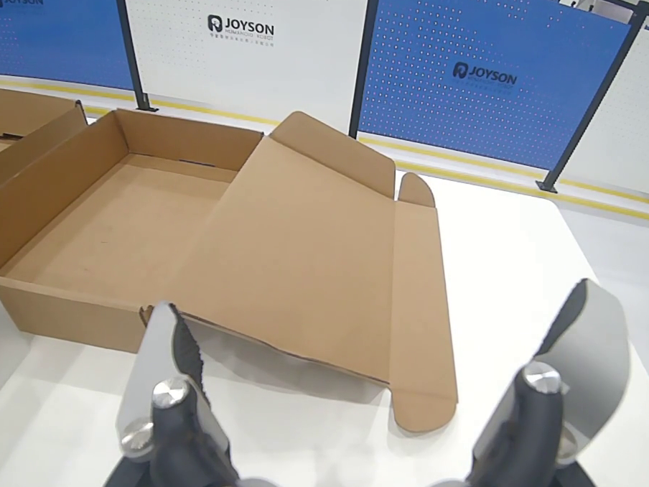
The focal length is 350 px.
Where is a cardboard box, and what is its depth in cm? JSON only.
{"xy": [283, 240], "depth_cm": 35.3}
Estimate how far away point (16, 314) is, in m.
0.27
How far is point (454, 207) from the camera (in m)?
0.53
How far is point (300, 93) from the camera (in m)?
2.23
